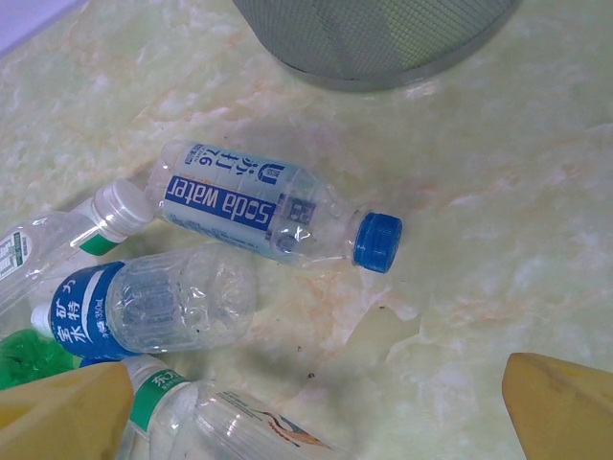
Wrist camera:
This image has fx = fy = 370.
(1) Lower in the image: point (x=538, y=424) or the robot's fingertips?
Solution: point (x=538, y=424)
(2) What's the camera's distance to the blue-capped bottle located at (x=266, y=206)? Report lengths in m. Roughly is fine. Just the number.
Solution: 0.21
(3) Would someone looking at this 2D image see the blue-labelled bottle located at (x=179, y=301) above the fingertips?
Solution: yes
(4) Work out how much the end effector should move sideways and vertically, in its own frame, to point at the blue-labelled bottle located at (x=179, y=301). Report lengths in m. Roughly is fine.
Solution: 0.07 left and 0.05 down
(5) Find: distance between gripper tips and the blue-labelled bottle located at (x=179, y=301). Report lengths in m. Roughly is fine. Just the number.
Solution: 0.13
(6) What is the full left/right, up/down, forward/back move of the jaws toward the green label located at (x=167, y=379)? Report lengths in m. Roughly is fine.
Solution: 0.09 left, 0.11 down and 0.10 forward
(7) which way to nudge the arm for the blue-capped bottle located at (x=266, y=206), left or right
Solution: left
